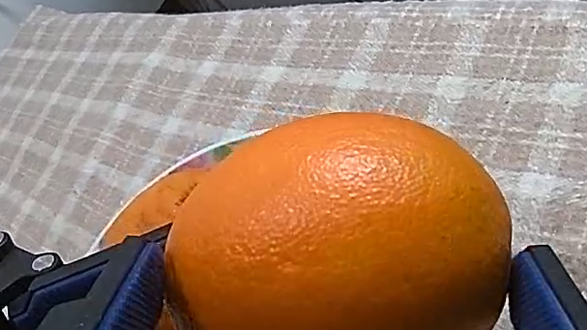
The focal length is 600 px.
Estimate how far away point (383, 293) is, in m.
0.094
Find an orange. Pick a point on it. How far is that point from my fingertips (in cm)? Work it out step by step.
Where the fingertips would meet: at (336, 262), depth: about 12.9 cm
Orange: at (338, 252), depth: about 9.5 cm
Ahead = object depth - fingertip depth = 9.5 - 12.9 = -3.4 cm
Right of the fingertips: about 0.0 cm
Down from the fingertips: about -1.1 cm
Straight-line distance = sqrt(ahead^2 + right^2 + down^2) = sqrt((-3.4)^2 + 0.0^2 + (-1.1)^2) = 3.6 cm
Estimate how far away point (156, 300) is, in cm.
10.6
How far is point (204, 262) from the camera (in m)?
0.102
